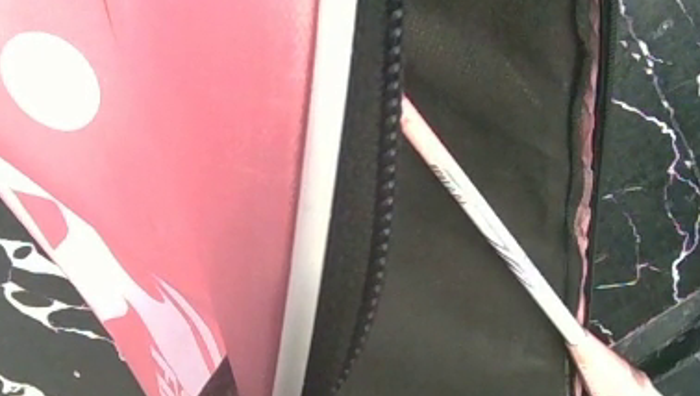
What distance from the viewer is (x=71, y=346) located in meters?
0.29

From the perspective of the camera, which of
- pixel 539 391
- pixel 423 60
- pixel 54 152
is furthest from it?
pixel 539 391

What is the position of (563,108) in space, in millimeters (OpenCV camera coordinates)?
(74, -31, 293)

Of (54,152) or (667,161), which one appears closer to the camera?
(54,152)

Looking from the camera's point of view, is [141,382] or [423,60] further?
[141,382]

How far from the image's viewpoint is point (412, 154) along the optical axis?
0.28m

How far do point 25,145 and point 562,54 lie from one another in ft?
0.59

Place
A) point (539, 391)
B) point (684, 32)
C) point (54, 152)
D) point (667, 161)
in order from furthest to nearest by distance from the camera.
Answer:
point (539, 391) → point (667, 161) → point (684, 32) → point (54, 152)

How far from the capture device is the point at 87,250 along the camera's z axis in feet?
0.87

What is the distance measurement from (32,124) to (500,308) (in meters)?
0.19

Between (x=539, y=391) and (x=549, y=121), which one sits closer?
(x=549, y=121)

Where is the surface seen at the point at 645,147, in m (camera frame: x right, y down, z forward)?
(0.108, -0.018, 0.310)

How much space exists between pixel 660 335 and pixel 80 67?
26.9 cm

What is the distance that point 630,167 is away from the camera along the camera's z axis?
31.2 centimetres

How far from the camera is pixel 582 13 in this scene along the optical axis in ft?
0.91

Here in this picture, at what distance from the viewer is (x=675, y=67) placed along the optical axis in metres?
0.30

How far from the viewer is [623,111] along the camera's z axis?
30.0cm

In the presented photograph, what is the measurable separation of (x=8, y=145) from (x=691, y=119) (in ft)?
0.79

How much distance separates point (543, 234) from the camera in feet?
1.03

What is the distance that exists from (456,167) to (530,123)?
0.098ft

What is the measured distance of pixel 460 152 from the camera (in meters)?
0.29

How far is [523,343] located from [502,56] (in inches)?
4.95

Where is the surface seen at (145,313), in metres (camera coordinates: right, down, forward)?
(-0.073, 0.041, 0.279)
